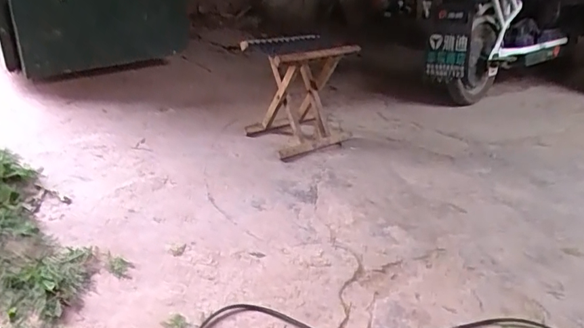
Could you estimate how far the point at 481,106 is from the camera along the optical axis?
201.1 cm

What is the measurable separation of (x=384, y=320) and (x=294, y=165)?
0.58m

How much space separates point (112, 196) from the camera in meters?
1.31

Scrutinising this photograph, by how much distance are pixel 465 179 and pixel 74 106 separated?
1.39 meters

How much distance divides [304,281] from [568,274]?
636mm

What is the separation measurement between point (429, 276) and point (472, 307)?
0.11 meters

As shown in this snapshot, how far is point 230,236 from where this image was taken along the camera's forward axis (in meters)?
1.15

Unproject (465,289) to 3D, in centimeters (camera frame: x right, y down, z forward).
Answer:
(39.7, 28.7, 105.1)

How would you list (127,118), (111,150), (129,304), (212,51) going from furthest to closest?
(212,51), (127,118), (111,150), (129,304)

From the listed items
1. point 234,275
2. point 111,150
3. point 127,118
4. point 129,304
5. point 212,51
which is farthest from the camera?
point 212,51

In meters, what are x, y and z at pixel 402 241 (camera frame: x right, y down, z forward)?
(0.279, 0.196, 1.159)

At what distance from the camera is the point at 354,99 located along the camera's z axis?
2.04m

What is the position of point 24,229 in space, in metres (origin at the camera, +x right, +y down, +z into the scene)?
(-0.621, 0.152, 1.064)

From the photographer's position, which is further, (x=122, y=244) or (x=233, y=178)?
(x=233, y=178)

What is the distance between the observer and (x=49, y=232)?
1081 mm

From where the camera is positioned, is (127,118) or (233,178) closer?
(233,178)

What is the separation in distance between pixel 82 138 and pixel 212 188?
0.57 metres

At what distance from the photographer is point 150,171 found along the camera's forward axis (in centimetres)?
148.6

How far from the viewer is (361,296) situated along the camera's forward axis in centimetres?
98.6

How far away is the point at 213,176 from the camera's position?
4.612ft

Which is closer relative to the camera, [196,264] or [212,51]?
[196,264]

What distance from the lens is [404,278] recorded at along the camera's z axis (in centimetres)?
105.4

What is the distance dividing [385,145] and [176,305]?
0.96 metres
